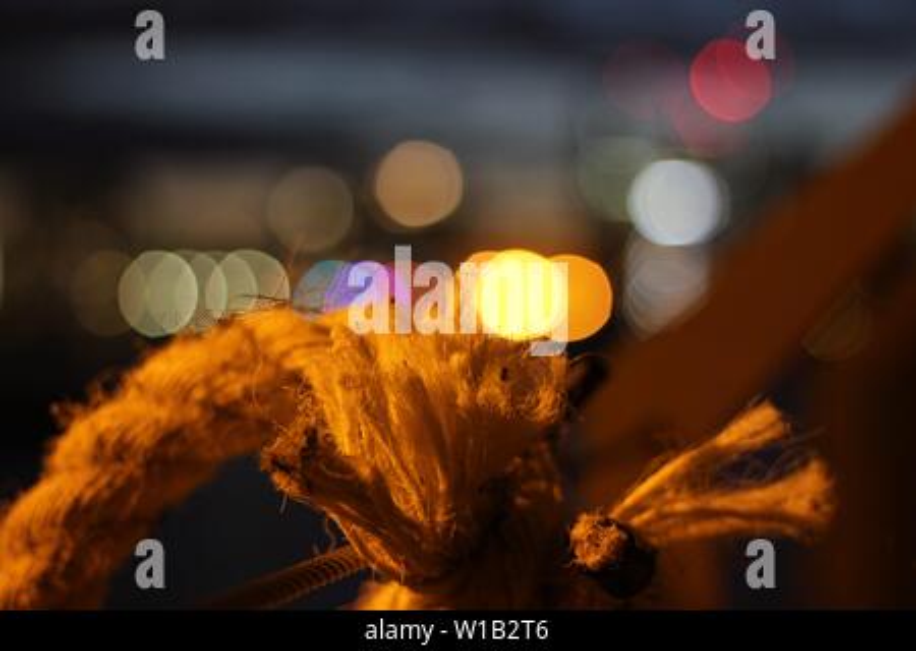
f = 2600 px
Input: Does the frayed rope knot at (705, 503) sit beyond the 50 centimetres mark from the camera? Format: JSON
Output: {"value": true}
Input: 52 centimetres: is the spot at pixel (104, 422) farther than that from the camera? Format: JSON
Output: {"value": true}
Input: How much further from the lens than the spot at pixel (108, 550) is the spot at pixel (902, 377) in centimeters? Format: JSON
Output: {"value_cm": 26.3}
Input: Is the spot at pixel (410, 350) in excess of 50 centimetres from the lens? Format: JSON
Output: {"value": true}
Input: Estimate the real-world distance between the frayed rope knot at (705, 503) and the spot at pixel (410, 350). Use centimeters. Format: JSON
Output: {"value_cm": 11.6}
